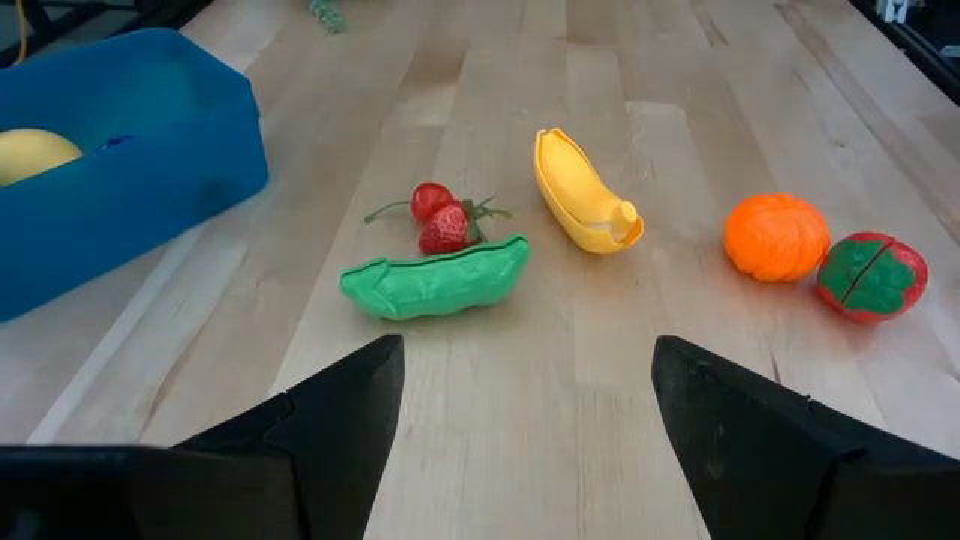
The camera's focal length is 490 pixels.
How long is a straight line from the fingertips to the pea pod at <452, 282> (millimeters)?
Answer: About 124 mm
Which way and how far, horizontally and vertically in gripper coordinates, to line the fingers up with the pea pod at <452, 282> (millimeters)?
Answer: 26 mm left; 26 mm down
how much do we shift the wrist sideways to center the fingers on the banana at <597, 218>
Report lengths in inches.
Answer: 1.9 in right
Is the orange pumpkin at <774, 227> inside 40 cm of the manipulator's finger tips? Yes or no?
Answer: Yes
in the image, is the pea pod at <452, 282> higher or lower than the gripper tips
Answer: Higher
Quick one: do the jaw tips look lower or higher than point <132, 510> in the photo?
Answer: Higher
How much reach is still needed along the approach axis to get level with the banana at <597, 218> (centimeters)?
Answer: About 15.0 cm
